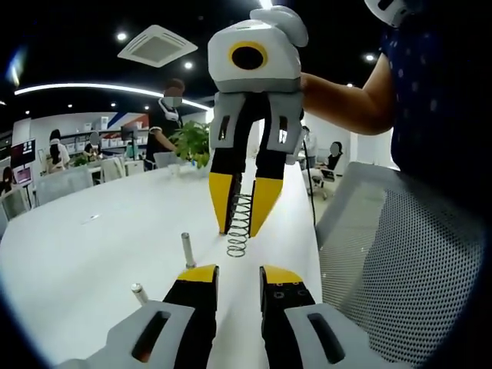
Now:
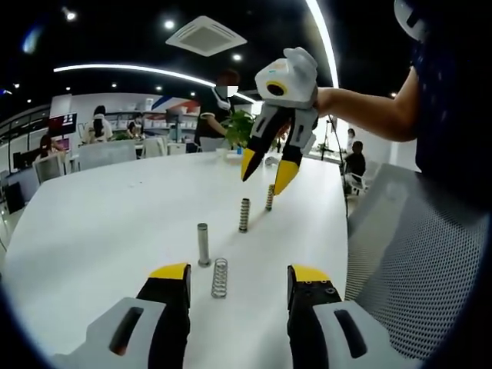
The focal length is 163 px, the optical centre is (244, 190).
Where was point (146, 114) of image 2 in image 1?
[102, 134]
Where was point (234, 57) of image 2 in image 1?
[184, 65]
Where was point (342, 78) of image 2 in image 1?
hidden
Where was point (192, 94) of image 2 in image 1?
[146, 107]
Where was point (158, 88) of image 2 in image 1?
[113, 105]
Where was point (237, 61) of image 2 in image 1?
[188, 69]
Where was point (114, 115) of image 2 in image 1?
[72, 138]
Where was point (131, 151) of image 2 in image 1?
[87, 176]
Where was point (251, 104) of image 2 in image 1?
[205, 111]
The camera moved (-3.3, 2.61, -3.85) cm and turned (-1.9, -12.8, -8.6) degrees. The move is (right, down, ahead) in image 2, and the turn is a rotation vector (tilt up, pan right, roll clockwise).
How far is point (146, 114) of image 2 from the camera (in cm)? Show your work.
Same point in image 1: (102, 134)
Lens distortion: too large to triangulate
Depth by eye ≈ 395.4 cm
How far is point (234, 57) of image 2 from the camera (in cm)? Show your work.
Same point in image 1: (184, 65)
Lens distortion: too large to triangulate
Depth by eye ≈ 277.9 cm
